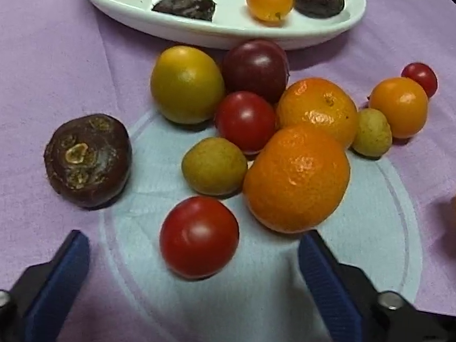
If you edit the photo so the dark brown fruit @ 89,160 and the red tomato @ 200,236 trade places, would the dark brown fruit @ 89,160 then be on the left or right of the red tomato @ 200,236?
Right
Suppose the dark brown fruit @ 89,160 gets bumped leftward in the photo. Does that move it toward the centre?
No
